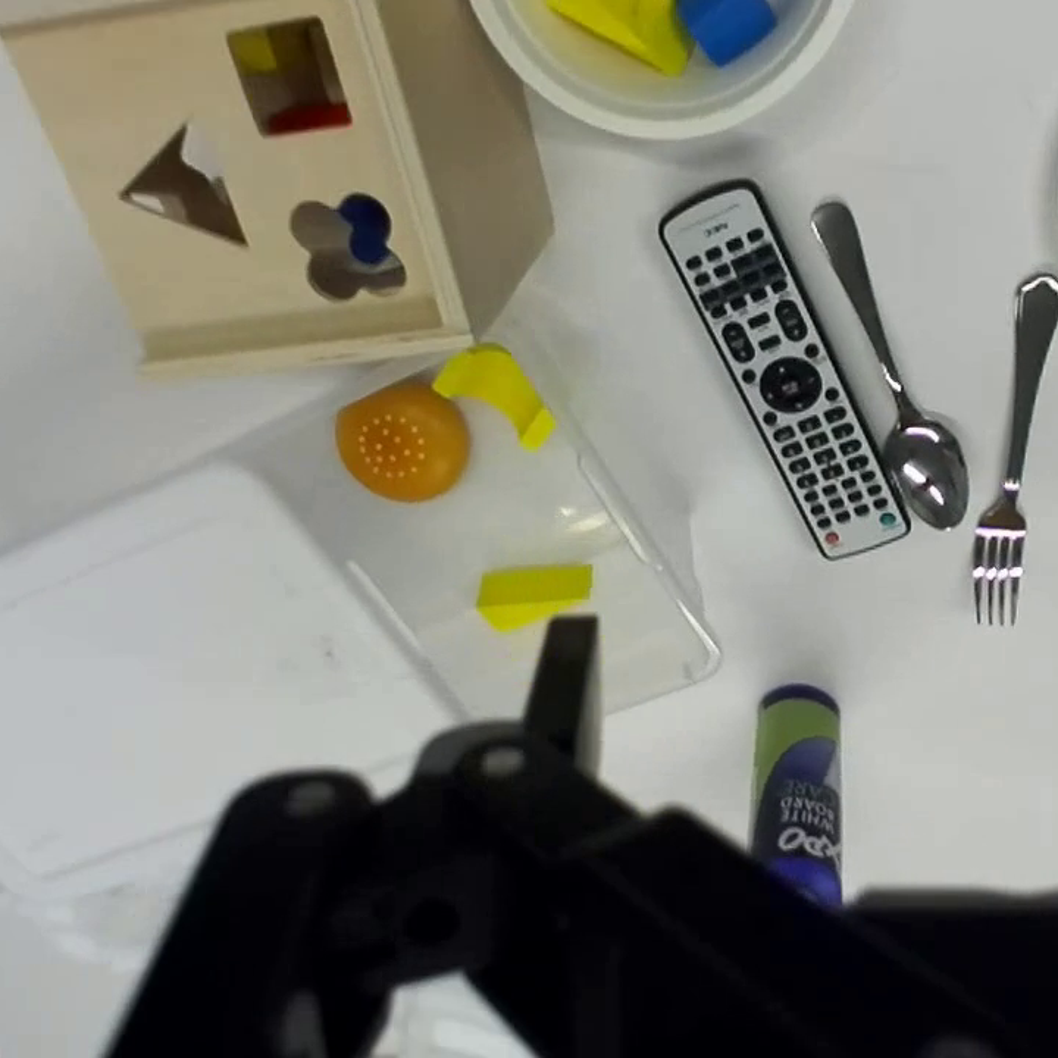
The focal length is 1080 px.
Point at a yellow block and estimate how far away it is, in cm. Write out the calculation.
Position in the image: (529, 592)
Opposite edges: (477, 600), (588, 596)
Size in the image = √((588 − 477)² + (600 − 596)²) = 111 px
Actual size ≈ 6.5 cm
Distance = focal length × actual size ÷ size in the image = 1080 × 6.5 ÷ 111 = 63.2 cm
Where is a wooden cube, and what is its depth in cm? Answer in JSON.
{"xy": [260, 122], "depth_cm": 37.2}
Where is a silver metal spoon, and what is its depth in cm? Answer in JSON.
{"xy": [920, 453], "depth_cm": 55.3}
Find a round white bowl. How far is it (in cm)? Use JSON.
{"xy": [594, 83], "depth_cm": 44.5}
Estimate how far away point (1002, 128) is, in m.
0.476
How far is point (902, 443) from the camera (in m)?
0.552
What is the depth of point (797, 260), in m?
0.517
